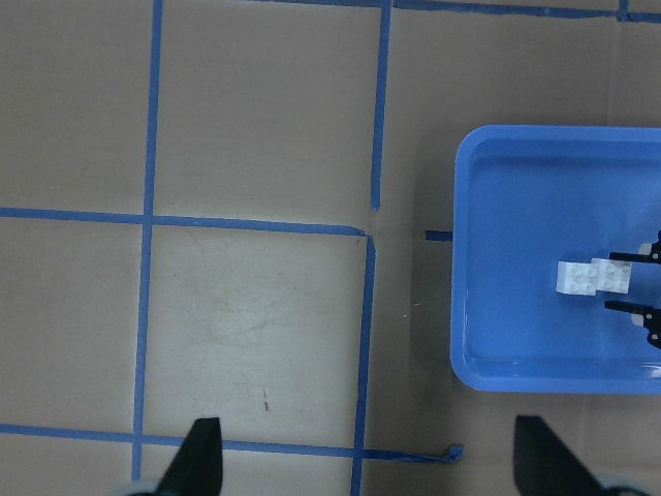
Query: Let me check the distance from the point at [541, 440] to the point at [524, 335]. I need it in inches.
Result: 16.3
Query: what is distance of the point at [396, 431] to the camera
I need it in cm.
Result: 52.0
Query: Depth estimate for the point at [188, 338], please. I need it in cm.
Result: 52.2
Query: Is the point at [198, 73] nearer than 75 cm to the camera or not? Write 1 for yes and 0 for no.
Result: 1
